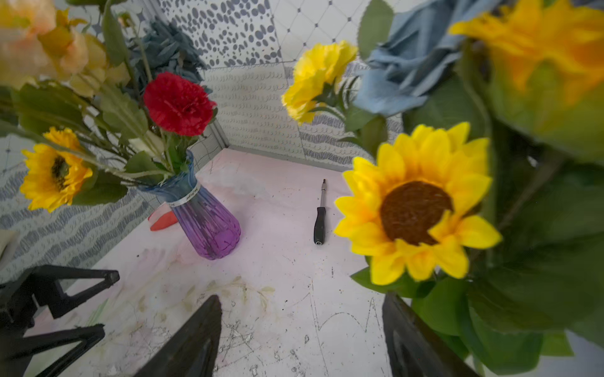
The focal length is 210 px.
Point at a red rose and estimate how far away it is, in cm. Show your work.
Pixel: (179, 105)
Endpoints: (165, 130), (189, 81)
Size in pixels = sqrt((189 - 165)^2 + (130 - 81)^2) = 55 px
True size: about 6.0 cm
Distance = focal length * true size / size in pixels = 210 * 6.0 / 55 = 22.9 cm
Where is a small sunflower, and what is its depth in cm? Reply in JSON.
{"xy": [410, 223], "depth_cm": 10.2}
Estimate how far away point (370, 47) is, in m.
0.166
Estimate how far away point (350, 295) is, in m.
0.363
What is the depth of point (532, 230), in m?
0.104
